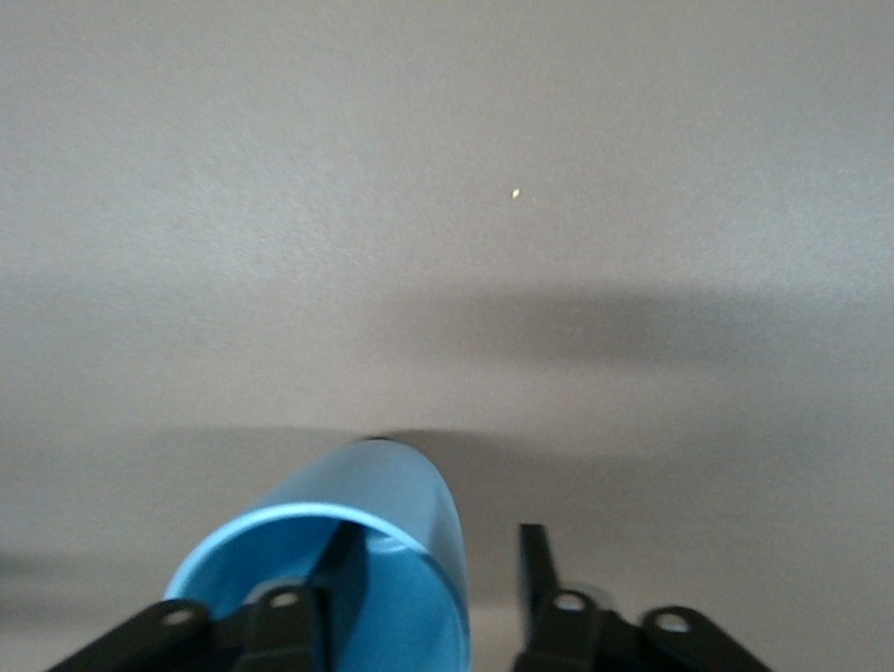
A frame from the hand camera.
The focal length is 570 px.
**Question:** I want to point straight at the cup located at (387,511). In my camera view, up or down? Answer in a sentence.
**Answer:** It has to go up to point at the cup located at (387,511).

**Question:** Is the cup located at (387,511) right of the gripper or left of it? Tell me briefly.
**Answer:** Should be left.

